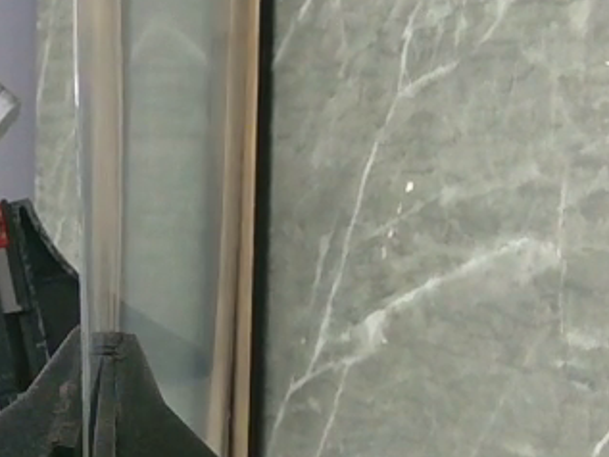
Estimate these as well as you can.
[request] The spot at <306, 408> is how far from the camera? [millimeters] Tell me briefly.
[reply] Measured from the camera, the spot at <306, 408> is 390mm away.
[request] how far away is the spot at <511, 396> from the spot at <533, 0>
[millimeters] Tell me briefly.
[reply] As the crow flies, the spot at <533, 0> to the spot at <511, 396> is 131mm.
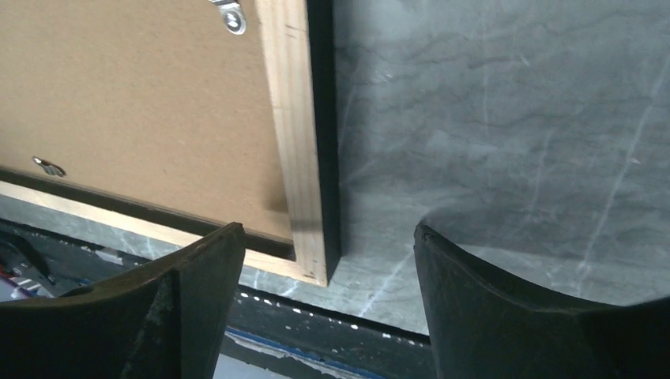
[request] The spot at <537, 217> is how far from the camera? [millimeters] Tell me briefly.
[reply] Measured from the camera, the spot at <537, 217> is 128mm away.
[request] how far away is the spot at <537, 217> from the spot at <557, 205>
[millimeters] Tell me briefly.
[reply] As the crow flies, the spot at <557, 205> to the spot at <537, 217> is 8mm.
